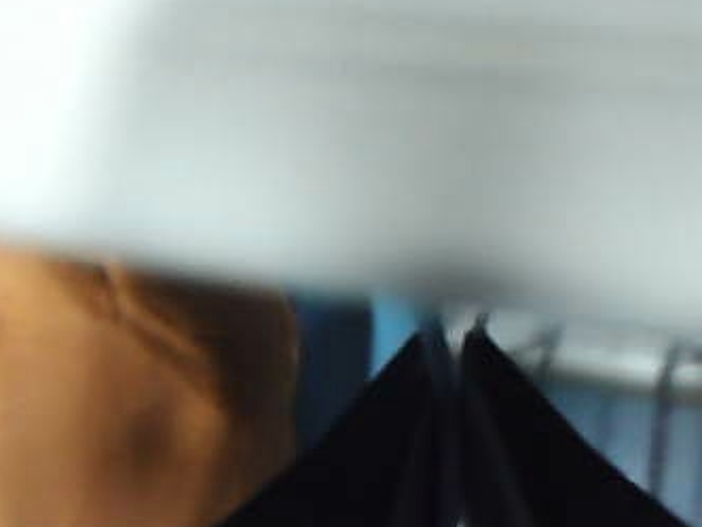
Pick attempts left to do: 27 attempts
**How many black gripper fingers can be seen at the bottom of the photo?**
Two fingers

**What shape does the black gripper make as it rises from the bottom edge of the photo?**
It tapers upward to a point, roughly like a triangle.

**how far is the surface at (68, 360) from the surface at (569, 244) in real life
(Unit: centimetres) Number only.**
6.7

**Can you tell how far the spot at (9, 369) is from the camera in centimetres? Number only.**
12.4

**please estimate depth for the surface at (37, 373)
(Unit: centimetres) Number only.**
12.4

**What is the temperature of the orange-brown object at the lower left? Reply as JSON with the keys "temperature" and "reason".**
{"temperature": null, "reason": "The photo can't show how warm or cold the object is."}

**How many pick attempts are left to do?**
There are 27 pick attempts left to do.

